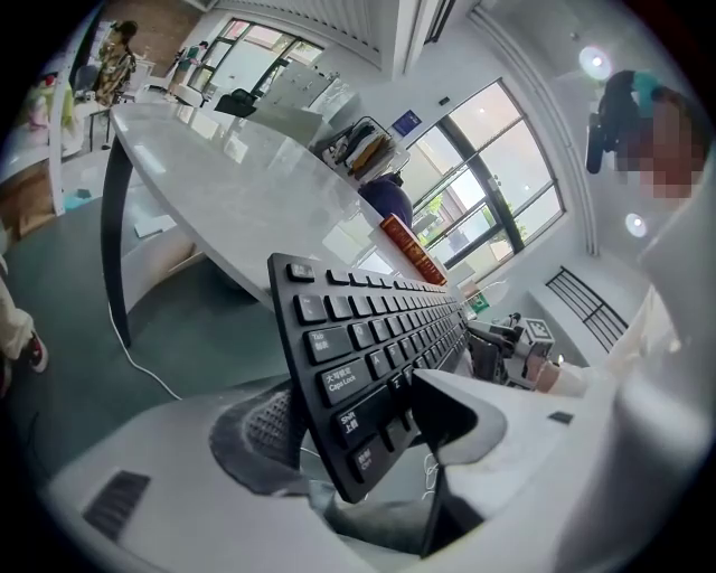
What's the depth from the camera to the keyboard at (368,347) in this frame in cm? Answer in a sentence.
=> Its depth is about 10.9cm.
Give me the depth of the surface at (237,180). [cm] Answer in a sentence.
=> That's 13.1cm.
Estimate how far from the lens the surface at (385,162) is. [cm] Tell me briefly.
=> 216.8cm, roughly.
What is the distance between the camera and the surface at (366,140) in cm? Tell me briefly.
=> 197.8cm.
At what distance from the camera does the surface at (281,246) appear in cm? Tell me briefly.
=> Somewhere near 12.7cm.
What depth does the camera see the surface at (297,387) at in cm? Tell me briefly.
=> About 7.5cm from the camera.
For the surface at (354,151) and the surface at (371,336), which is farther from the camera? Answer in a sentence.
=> The surface at (354,151) sits farther back.
